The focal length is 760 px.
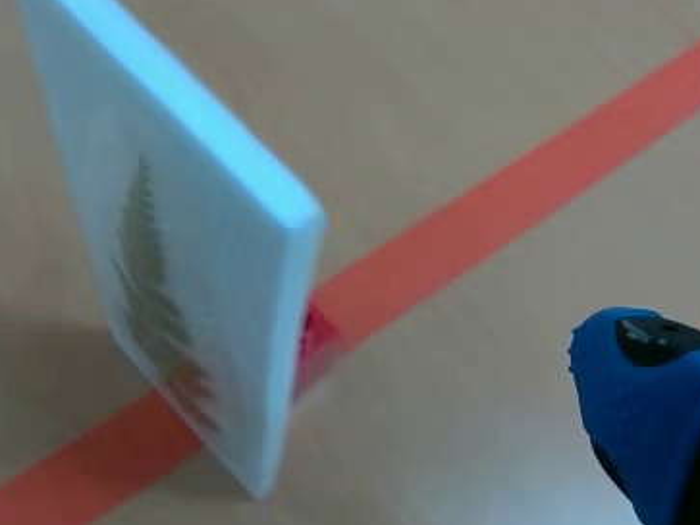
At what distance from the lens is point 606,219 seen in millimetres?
220

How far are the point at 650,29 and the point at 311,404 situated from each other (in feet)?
0.575

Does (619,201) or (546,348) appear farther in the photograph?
(619,201)

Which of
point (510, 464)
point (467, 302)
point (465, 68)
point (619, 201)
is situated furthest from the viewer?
point (465, 68)

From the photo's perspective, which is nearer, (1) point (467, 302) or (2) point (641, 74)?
(1) point (467, 302)

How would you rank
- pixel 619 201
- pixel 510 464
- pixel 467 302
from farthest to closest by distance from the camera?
pixel 619 201, pixel 467 302, pixel 510 464

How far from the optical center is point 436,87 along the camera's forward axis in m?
0.241

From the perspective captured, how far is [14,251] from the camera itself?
203mm

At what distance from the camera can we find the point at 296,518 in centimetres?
17.2

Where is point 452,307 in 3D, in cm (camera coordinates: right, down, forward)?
(2.7, 1.2, 20.3)

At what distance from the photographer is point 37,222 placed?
20.8cm

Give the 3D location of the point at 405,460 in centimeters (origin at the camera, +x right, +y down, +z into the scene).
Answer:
(1.4, 4.8, 18.1)

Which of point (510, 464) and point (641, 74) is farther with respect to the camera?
point (641, 74)

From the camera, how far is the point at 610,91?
246 millimetres

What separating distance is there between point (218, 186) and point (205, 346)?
1.98 inches

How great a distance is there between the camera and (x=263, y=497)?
0.174m

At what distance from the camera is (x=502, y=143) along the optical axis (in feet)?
0.760

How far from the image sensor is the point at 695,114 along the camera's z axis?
0.798 ft

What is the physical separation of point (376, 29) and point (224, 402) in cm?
15.4

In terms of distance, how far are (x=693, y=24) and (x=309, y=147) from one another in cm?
14.2

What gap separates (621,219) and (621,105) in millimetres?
44

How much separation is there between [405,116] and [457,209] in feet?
0.118

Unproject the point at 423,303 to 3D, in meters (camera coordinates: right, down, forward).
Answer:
(0.020, 0.011, 0.203)
